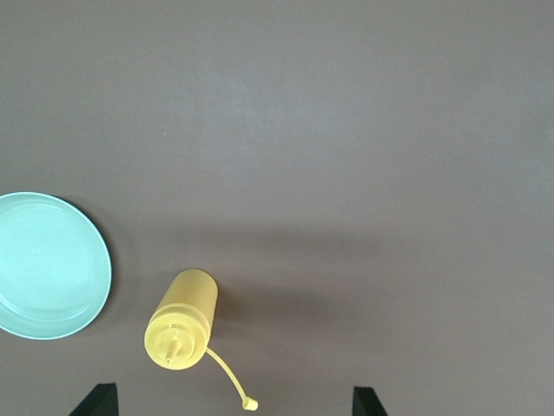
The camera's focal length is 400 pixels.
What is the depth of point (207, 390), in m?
0.586
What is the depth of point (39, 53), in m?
0.489
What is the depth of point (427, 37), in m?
0.489
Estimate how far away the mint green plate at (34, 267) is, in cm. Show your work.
Physical size ≈ 19.8 cm
Edges: (34, 193), (34, 338)
Size in pixels = 338 − 193 = 145 px
Distance = focal length × physical size / size in pixels = 400 × 19.8 / 145 = 54.6 cm
